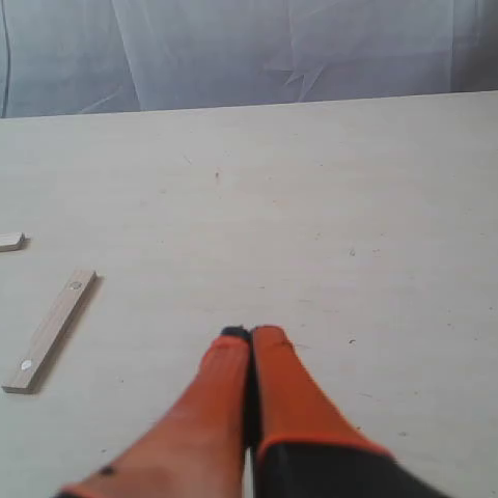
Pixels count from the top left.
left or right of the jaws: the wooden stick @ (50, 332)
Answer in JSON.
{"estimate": "left"}
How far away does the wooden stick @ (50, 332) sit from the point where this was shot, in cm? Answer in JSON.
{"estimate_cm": 36.5}
